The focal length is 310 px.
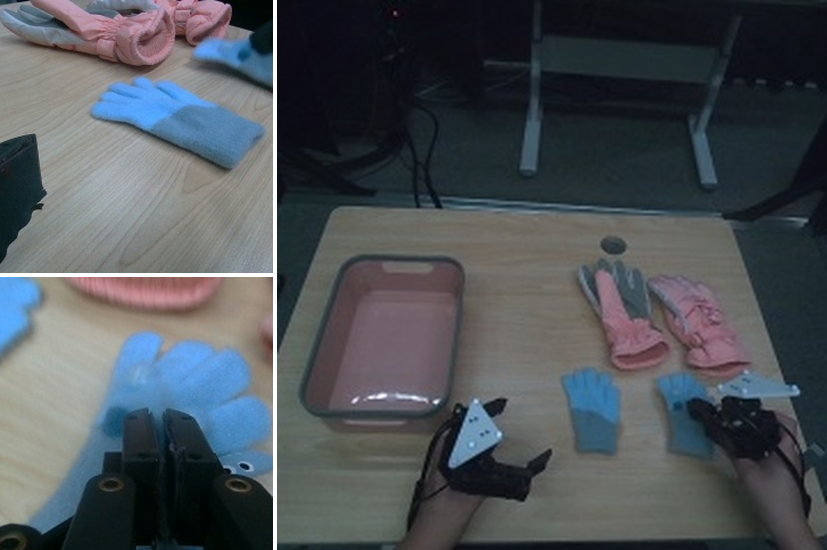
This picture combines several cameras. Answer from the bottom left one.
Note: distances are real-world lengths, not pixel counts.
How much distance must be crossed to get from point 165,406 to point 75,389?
0.199 feet

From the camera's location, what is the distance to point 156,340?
0.14m

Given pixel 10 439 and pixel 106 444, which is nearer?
pixel 106 444

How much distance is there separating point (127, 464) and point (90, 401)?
0.278ft

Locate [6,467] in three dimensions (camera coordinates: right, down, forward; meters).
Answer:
(-0.059, 0.025, 0.138)

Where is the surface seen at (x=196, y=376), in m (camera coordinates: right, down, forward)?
(0.023, -0.014, 0.120)

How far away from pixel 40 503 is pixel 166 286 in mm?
127

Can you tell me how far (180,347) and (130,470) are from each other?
7.5 centimetres

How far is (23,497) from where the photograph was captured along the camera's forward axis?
13.1 cm

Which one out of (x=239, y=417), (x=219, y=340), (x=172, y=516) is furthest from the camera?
(x=219, y=340)

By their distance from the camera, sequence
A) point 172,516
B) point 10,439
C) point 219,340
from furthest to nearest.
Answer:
point 219,340
point 10,439
point 172,516

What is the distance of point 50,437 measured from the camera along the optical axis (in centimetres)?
14.5

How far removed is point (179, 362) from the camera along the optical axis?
12.8cm

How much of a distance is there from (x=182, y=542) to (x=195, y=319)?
0.454 feet

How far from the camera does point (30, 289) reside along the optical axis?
7.29 inches

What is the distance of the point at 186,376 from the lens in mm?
121

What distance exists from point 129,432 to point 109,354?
9.0 cm

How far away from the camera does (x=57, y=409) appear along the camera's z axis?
0.501 feet

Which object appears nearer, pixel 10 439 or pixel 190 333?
pixel 10 439

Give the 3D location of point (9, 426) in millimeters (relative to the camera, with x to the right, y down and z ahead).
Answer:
(-62, 6, 148)

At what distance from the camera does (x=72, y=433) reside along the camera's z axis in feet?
0.48

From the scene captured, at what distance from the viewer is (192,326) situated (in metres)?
0.18

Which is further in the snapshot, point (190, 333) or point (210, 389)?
point (190, 333)
